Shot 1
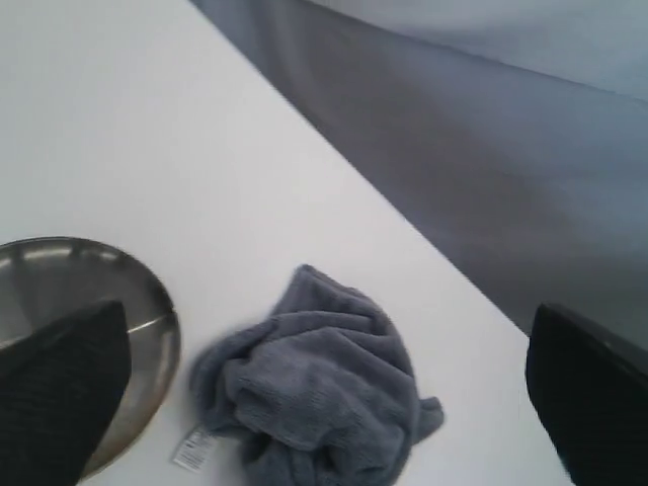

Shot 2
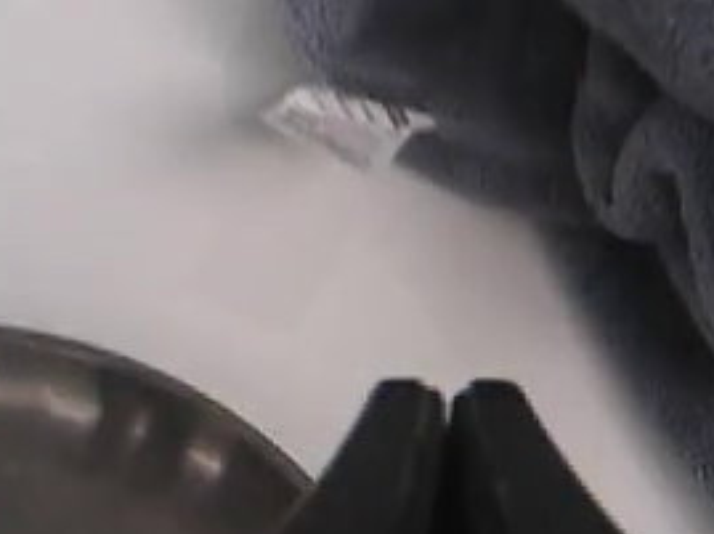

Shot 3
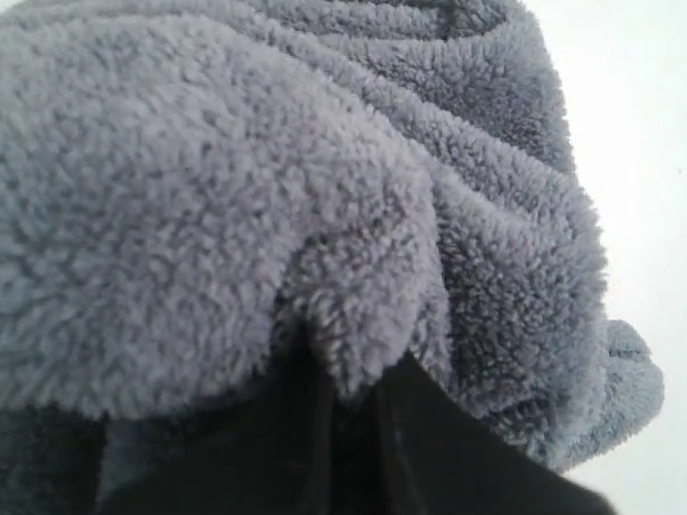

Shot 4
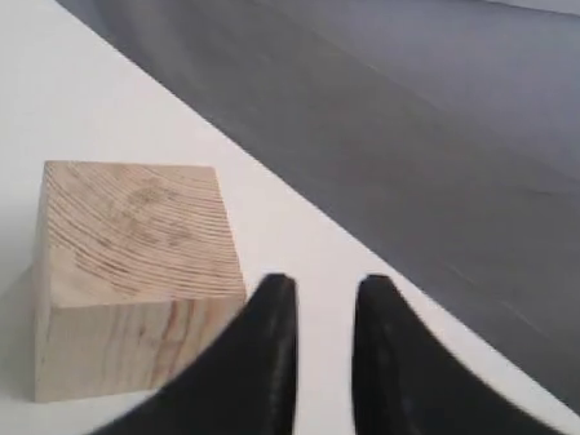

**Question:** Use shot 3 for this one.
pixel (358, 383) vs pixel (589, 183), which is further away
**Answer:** pixel (589, 183)

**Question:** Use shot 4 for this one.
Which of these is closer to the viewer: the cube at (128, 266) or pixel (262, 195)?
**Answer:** cube at (128, 266)

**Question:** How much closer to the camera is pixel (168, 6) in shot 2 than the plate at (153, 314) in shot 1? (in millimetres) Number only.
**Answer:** 195

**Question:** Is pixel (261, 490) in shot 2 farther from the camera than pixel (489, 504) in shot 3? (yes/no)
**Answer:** yes

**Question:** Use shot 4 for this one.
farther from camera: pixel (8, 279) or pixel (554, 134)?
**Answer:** pixel (554, 134)

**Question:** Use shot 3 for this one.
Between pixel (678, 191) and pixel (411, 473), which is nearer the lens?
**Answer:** pixel (411, 473)

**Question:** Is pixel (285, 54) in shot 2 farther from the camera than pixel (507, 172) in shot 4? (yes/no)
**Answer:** no

